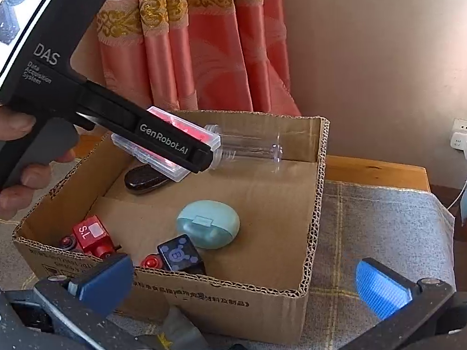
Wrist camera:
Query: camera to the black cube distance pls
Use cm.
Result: about 28.5cm
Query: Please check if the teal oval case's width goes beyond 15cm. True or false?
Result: false
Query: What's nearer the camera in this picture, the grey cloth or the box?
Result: the box
